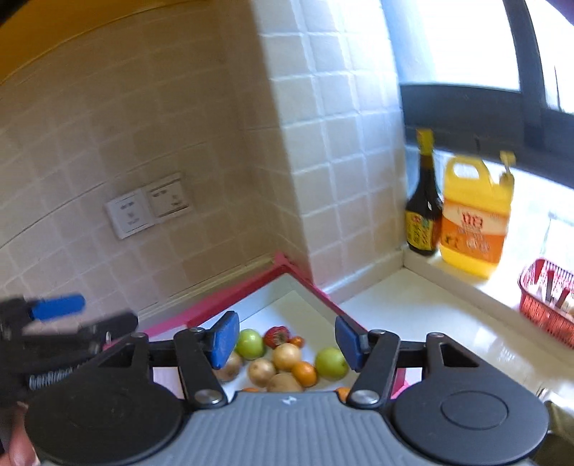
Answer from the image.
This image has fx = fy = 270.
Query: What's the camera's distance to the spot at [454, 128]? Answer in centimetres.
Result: approximately 39.7 cm
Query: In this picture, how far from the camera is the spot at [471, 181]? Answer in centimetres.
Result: approximately 38.5 cm
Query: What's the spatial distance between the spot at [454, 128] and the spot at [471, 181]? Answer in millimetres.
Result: approximately 109 mm
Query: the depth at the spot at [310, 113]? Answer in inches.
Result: approximately 15.1 in
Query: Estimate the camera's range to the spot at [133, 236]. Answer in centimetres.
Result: approximately 49.8 cm
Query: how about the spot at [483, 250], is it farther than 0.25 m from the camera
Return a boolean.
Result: true
